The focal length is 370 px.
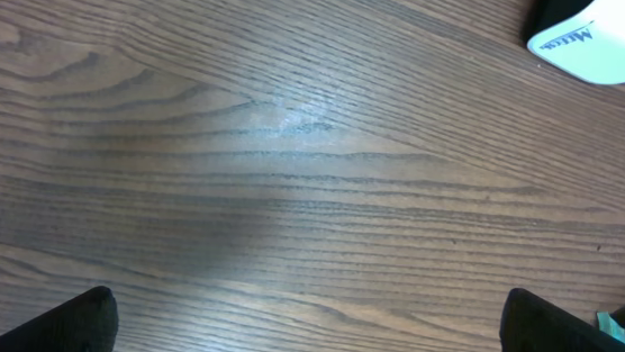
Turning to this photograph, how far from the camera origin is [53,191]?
210 millimetres

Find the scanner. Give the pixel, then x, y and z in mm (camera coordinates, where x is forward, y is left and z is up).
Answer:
[606, 30], at (231, -183, 90)

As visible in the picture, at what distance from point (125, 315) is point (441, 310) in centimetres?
23.0

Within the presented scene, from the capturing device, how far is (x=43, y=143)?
206mm

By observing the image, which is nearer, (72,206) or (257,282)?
(72,206)

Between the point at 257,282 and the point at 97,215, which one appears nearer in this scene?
the point at 97,215

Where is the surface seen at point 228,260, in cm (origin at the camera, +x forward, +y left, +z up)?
(24.1, 5.6, -5.6)

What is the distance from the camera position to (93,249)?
0.219 meters

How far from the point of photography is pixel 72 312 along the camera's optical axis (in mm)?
74

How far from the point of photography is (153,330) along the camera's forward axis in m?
0.234

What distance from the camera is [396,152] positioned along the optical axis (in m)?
0.263

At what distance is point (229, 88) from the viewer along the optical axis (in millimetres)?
229

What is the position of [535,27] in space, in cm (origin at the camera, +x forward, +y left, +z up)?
(27.2, -16.5, 11.0)

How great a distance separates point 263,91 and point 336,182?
0.257ft

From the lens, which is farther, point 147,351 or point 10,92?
point 147,351

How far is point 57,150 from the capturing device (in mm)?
208

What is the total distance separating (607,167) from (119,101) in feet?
1.254

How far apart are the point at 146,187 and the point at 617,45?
313 mm
